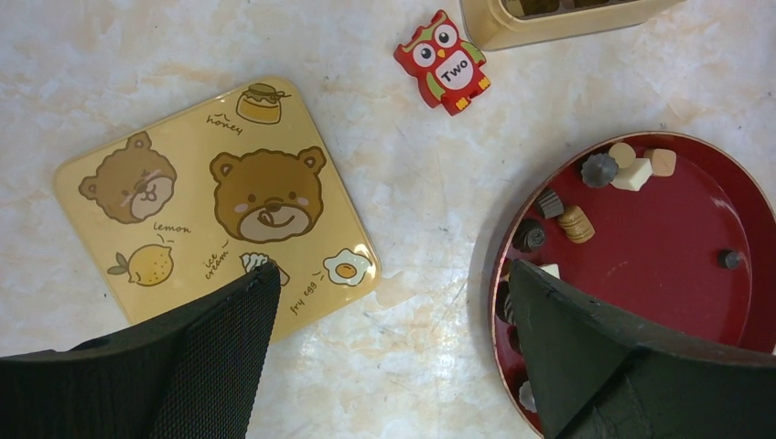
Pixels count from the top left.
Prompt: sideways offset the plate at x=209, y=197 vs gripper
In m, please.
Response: It comes to 0.135 m to the left.

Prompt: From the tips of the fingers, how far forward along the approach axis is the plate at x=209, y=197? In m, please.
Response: About 0.115 m.

